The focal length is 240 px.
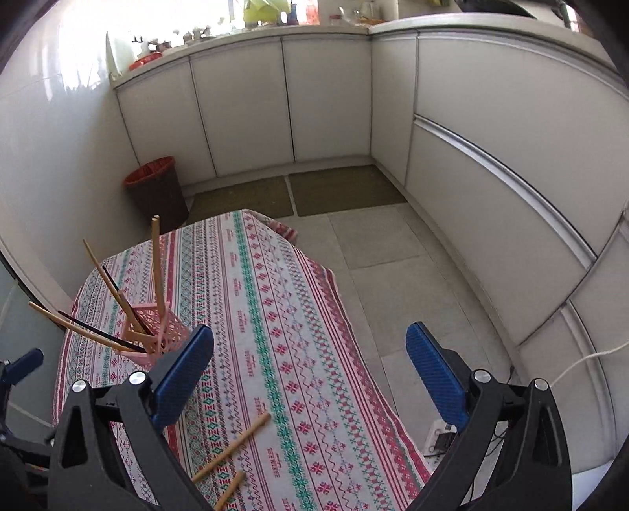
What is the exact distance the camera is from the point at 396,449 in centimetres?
21.5

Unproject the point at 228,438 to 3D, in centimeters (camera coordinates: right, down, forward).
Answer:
(-10.4, 22.7, 23.4)

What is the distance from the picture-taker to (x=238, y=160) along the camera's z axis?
1100 mm

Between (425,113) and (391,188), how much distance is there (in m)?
0.484

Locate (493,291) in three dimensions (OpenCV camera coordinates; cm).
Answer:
(49.2, 8.3, 51.1)

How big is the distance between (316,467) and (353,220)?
0.848 meters

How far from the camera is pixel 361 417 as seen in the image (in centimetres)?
24.8

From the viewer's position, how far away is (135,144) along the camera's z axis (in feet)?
2.864

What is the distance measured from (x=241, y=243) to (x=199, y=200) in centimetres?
82.8

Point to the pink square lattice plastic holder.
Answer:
(151, 334)

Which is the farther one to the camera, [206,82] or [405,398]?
[206,82]

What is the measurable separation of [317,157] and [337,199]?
12.04 inches

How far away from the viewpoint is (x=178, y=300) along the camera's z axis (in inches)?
15.50

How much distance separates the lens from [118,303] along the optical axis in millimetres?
245

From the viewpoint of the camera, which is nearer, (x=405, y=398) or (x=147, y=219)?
(x=405, y=398)

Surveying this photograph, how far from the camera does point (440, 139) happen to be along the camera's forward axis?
23.60 inches

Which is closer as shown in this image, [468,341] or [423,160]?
[468,341]

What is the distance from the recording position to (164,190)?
2.847ft
